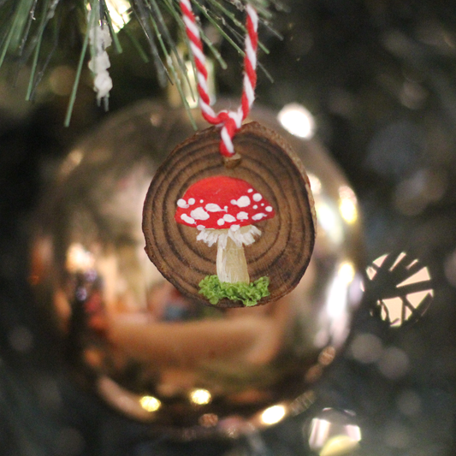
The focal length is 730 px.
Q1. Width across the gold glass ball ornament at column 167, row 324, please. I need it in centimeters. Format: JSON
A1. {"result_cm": 8.5}

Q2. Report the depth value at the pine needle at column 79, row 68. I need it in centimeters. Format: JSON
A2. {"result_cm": 14.1}

